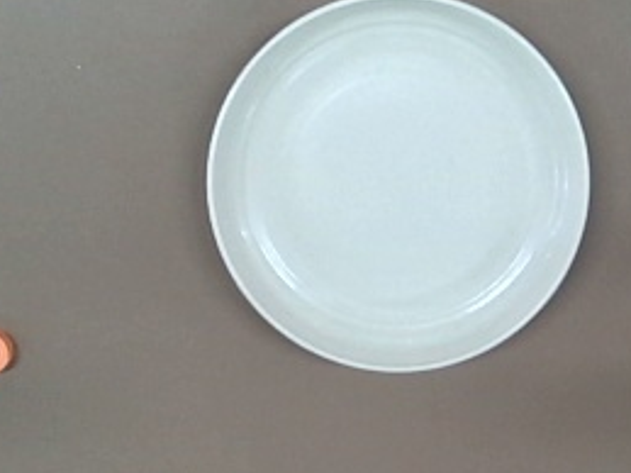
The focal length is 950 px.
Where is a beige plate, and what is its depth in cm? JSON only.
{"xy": [398, 181], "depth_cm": 50.9}
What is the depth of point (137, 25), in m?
0.491
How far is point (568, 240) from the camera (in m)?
0.499
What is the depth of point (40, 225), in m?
0.520
